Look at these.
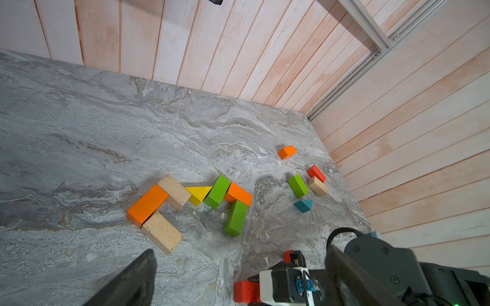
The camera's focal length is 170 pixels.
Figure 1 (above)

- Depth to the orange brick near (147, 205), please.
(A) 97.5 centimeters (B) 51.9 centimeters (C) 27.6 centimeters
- (C) 27.6 centimeters
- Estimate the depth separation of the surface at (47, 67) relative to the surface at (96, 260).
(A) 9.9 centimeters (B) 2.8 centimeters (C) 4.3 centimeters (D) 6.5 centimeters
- (A) 9.9 centimeters
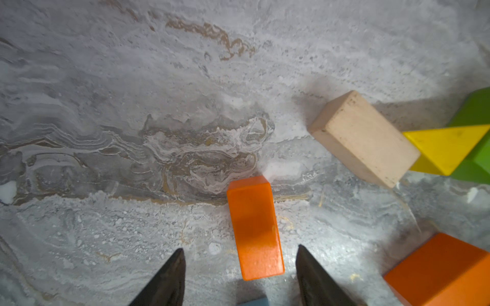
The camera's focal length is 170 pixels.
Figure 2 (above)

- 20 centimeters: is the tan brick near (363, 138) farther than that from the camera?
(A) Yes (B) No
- (B) No
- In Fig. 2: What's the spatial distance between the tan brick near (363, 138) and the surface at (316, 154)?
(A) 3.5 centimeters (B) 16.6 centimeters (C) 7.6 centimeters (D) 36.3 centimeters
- (A) 3.5 centimeters
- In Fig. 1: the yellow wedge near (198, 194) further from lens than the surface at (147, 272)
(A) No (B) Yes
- (B) Yes
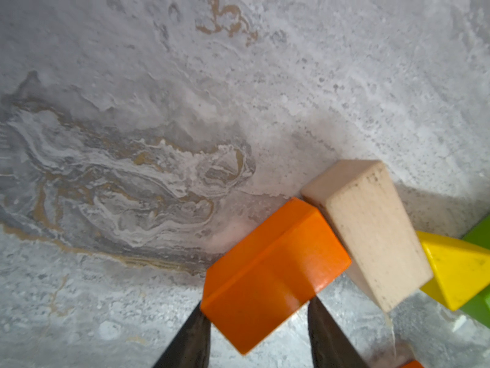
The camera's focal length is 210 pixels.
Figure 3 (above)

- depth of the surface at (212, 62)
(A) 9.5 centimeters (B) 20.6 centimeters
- (A) 9.5 centimeters
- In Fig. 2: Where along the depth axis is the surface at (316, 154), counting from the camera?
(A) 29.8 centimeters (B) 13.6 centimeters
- (B) 13.6 centimeters
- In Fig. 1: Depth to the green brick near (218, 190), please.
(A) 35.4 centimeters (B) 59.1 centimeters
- (A) 35.4 centimeters
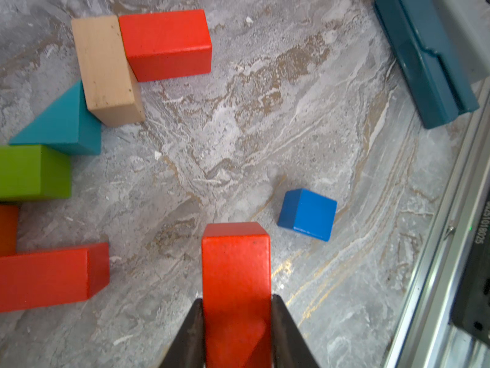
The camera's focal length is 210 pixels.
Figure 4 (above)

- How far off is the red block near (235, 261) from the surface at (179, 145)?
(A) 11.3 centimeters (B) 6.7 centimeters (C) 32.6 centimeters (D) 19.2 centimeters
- (A) 11.3 centimeters
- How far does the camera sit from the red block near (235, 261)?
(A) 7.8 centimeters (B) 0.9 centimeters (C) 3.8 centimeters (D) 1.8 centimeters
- (A) 7.8 centimeters
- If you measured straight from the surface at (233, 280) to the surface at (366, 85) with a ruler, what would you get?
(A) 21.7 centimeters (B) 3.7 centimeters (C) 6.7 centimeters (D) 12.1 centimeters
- (A) 21.7 centimeters
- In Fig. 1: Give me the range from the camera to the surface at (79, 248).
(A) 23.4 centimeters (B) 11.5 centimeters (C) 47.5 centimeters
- (A) 23.4 centimeters
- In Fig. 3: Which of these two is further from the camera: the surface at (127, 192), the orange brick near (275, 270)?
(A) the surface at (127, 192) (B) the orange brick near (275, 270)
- (A) the surface at (127, 192)
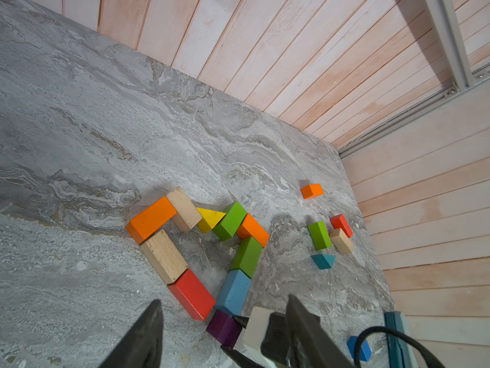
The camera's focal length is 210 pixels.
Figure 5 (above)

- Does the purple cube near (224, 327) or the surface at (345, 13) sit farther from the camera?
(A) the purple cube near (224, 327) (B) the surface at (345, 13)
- (B) the surface at (345, 13)
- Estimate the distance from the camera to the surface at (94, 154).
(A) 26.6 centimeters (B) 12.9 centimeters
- (A) 26.6 centimeters
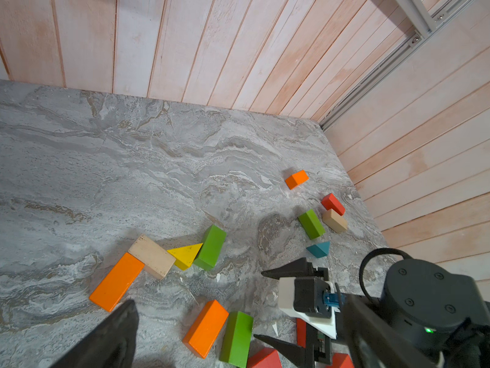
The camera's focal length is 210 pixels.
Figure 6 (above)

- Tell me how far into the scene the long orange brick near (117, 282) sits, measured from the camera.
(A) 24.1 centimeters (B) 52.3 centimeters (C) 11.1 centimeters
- (A) 24.1 centimeters
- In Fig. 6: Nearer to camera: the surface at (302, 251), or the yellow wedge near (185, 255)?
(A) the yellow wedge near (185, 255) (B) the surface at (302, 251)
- (A) the yellow wedge near (185, 255)
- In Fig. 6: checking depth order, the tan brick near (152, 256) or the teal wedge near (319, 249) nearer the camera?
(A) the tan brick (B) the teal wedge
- (A) the tan brick
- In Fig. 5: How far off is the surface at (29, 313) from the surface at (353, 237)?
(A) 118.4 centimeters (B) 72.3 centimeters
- (B) 72.3 centimeters
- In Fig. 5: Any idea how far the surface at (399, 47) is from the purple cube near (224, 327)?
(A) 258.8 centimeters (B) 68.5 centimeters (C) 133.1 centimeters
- (B) 68.5 centimeters
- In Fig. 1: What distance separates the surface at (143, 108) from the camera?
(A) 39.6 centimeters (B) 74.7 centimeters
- (A) 39.6 centimeters
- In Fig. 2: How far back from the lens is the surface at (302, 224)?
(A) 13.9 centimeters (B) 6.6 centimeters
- (A) 13.9 centimeters
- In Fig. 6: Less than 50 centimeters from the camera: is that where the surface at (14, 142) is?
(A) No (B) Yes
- (B) Yes
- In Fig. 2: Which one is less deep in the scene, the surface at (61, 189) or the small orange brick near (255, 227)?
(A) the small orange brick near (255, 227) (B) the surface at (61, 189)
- (A) the small orange brick near (255, 227)
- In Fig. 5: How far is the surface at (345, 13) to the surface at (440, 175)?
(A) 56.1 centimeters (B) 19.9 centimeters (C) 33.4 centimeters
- (A) 56.1 centimeters
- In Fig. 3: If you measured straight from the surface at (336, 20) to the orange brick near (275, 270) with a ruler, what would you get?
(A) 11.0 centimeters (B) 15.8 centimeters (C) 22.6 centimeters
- (A) 11.0 centimeters
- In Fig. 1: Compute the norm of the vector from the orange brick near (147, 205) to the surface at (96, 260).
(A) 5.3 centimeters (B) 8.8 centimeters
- (B) 8.8 centimeters
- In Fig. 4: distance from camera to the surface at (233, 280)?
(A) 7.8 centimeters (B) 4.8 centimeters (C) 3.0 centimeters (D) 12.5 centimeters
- (A) 7.8 centimeters
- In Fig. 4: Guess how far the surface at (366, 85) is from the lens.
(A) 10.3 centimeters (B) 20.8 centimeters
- (B) 20.8 centimeters
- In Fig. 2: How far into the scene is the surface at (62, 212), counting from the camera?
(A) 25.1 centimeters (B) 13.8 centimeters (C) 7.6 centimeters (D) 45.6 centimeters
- (B) 13.8 centimeters
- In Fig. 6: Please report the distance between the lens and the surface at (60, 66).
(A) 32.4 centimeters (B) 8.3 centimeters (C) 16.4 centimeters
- (A) 32.4 centimeters
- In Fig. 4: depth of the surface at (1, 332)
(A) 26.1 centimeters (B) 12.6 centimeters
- (B) 12.6 centimeters
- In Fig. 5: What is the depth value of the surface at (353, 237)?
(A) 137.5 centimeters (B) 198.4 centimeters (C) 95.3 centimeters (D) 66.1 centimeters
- (D) 66.1 centimeters
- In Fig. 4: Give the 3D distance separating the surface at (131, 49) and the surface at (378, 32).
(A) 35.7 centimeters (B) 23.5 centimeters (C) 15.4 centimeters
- (B) 23.5 centimeters
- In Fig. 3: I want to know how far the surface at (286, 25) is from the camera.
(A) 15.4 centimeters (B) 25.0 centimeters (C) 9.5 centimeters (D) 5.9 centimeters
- (C) 9.5 centimeters
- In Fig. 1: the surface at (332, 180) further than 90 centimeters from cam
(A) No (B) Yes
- (A) No
